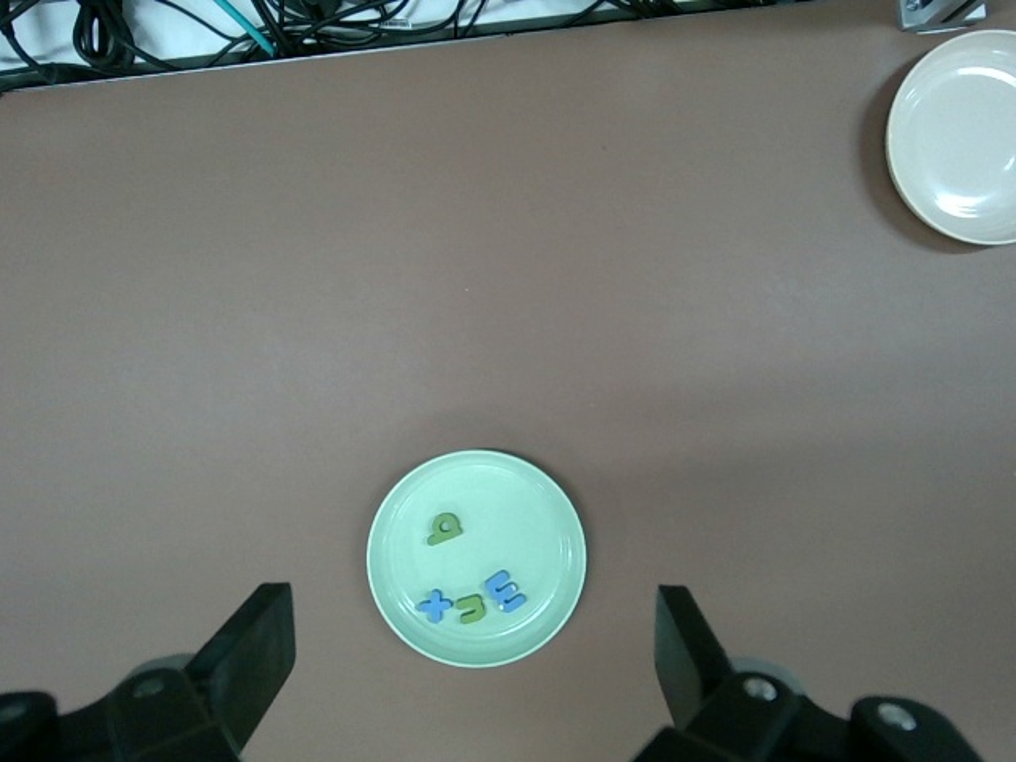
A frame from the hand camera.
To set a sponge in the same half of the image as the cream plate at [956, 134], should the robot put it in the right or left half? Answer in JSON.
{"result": "right"}
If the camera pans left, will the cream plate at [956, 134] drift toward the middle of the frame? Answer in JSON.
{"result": "no"}
